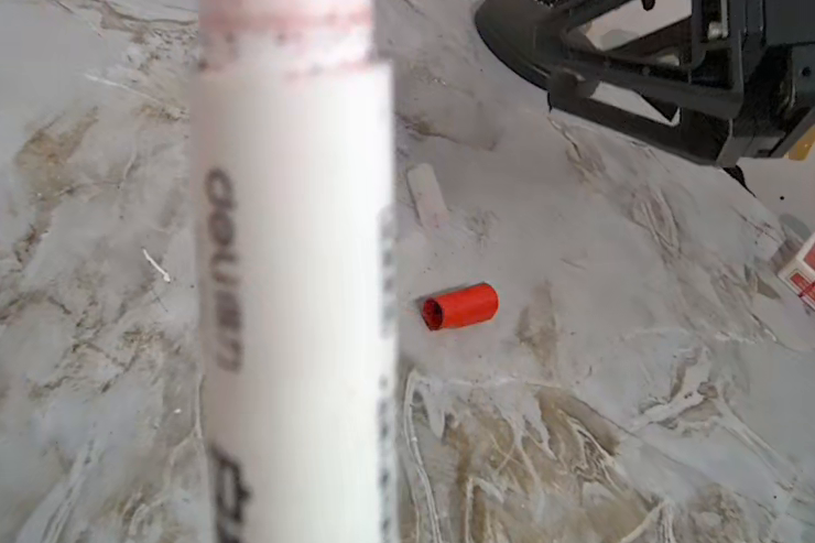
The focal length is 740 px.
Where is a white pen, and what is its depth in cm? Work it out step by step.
Position in the image: (291, 91)
Edge pixels: (198, 239), (391, 236)
Apparent span = √((391 - 198)² + (239 - 236)²) = 193 px
Actual span ≈ 1.3 cm
Distance from the camera = focal length · actual span / apparent span = 740 · 1.3 / 193 = 5.0 cm
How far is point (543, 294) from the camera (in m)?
0.414
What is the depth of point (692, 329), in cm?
44.7
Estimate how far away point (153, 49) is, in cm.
41.9
